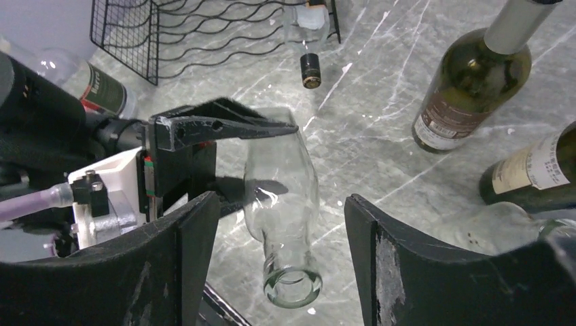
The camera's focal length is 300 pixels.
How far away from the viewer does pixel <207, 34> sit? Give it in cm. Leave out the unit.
58.4
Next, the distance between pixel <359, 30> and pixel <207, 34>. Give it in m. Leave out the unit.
0.297
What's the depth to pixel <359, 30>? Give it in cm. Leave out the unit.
51.4
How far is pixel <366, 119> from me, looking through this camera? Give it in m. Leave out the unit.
0.473
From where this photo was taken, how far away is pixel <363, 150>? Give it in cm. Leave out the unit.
46.2
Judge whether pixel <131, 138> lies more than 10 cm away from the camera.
yes
